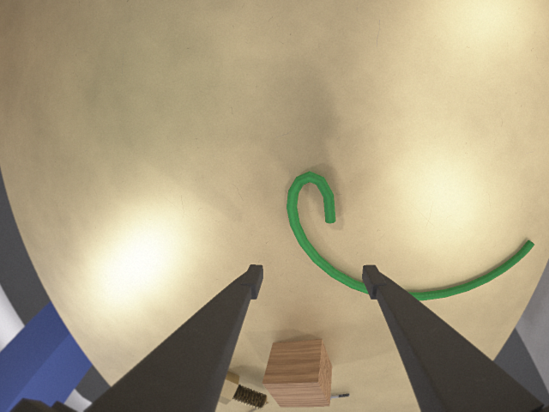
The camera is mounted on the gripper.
the bolt @ 339,396 depth (inches):
8.8
real distance the cube @ 298,374 to the bolt @ 339,396 (inches):
4.0
farther object (the cube @ 298,374 | the surface at 46,249):
surface at 46,249
the surface at 139,237 distance to camera (inches):
7.6
depth to the surface at 331,50 (inches):
4.7
the surface at 428,194 distance from viewpoint (inches):
5.4
the surface at 366,126 depth estimate (inches):
5.2
